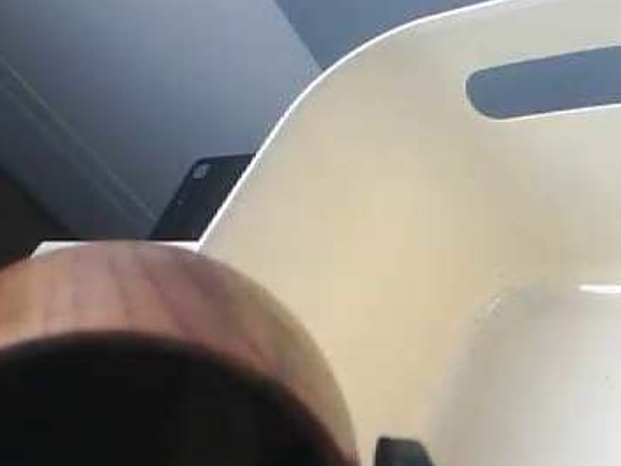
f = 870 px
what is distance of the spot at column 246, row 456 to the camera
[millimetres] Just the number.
140
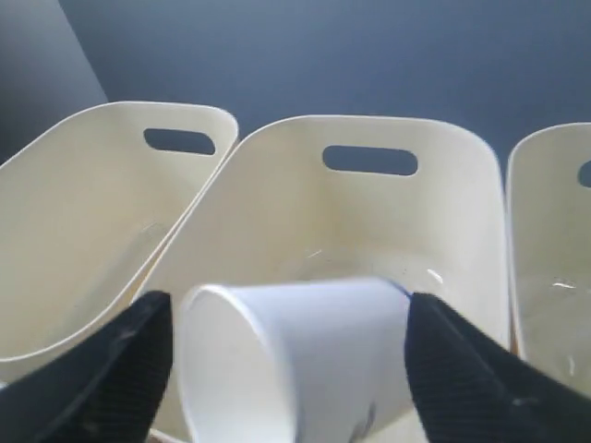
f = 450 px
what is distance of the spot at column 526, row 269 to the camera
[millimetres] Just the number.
368
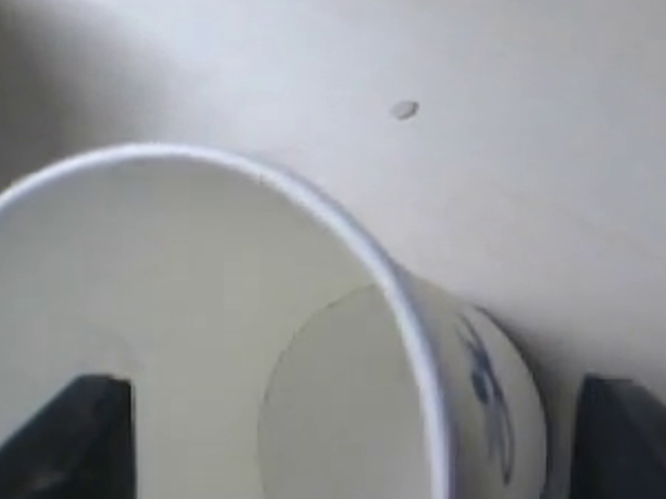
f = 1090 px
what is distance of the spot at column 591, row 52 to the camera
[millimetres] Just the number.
190
